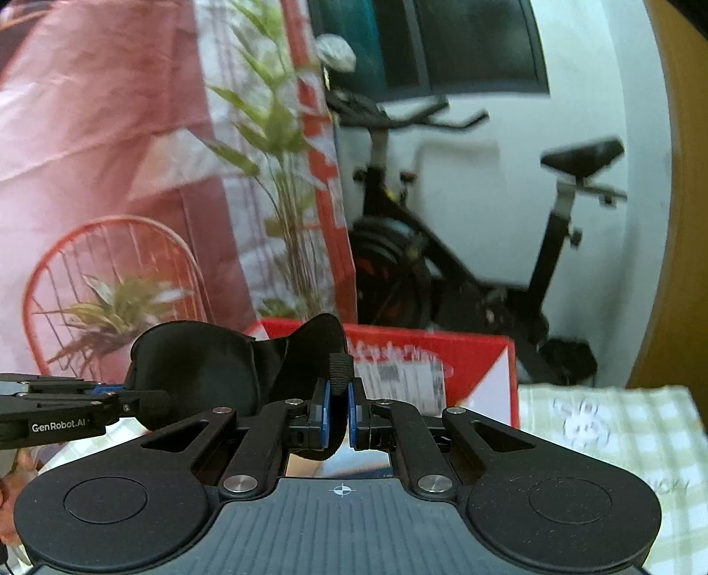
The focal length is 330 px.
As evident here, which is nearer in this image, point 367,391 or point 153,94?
point 367,391

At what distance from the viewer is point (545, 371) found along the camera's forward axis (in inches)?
36.02

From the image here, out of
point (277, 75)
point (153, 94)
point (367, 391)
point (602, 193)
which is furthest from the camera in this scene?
point (277, 75)

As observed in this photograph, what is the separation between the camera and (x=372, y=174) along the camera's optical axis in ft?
3.292

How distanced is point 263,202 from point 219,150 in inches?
7.04

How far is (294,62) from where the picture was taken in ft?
2.353

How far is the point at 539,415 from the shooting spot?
1.183 ft

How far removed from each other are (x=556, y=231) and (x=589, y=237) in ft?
1.054

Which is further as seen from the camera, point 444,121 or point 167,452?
point 444,121

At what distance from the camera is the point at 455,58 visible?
0.962 metres

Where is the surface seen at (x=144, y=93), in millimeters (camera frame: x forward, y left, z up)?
(470, 386, 432)

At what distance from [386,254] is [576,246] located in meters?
0.608

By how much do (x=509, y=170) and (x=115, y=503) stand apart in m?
1.223

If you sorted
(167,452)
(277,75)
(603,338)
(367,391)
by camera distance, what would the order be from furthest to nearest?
(603,338)
(277,75)
(367,391)
(167,452)

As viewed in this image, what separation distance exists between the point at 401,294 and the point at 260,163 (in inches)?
24.98

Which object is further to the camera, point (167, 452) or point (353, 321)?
point (353, 321)

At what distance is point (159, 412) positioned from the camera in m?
0.201

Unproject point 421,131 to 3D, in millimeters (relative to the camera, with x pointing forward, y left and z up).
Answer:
(1095, -314, 676)

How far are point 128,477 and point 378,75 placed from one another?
1.617m

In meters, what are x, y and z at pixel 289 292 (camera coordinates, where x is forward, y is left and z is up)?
(0.906, 0.135, 0.049)

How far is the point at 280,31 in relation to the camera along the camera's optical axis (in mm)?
655

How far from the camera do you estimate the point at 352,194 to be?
3.598ft

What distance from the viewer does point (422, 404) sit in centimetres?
37.8
